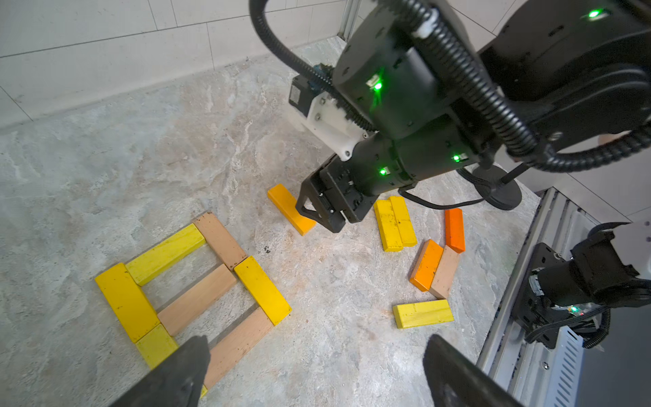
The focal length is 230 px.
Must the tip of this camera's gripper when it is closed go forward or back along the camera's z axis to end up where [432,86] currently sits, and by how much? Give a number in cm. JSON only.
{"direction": "forward", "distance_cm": 3.4}

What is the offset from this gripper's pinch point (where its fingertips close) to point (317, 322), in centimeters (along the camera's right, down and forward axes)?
(0.2, 8.7, 21.0)

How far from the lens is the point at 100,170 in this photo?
33.8 cm

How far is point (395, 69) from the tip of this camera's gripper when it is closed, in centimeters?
13.9

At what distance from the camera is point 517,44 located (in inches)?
5.42

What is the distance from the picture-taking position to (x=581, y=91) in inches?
4.62

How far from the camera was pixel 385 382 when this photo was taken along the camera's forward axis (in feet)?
0.958

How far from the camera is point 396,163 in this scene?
198 mm

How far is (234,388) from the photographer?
0.831ft

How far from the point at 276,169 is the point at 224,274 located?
19.1cm

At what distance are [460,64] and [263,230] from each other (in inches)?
11.71

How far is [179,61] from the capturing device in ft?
1.512

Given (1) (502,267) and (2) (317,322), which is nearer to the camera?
(2) (317,322)

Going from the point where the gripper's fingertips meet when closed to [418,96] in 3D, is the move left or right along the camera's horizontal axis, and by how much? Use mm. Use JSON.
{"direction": "right", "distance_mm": 61}

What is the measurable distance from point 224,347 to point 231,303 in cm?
4.8

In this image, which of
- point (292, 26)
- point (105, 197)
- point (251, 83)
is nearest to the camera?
point (105, 197)

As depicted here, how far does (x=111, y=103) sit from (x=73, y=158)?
0.117 m

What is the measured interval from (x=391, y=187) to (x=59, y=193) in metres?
0.432

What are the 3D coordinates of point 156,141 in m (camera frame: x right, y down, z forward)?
(-0.268, -0.112, 0.382)

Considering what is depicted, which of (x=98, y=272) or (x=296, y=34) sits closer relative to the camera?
(x=98, y=272)

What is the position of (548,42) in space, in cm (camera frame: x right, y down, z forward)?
(12.6, -8.7, 12.4)

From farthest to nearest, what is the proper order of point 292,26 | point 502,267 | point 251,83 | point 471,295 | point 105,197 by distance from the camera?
1. point 292,26
2. point 251,83
3. point 502,267
4. point 471,295
5. point 105,197

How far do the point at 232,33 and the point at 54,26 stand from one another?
283 mm

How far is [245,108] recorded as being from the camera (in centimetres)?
46.5

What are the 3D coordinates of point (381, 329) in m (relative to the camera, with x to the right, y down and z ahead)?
(0.092, 0.154, 0.322)

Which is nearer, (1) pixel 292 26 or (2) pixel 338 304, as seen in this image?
(2) pixel 338 304

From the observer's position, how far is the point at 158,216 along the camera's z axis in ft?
1.067
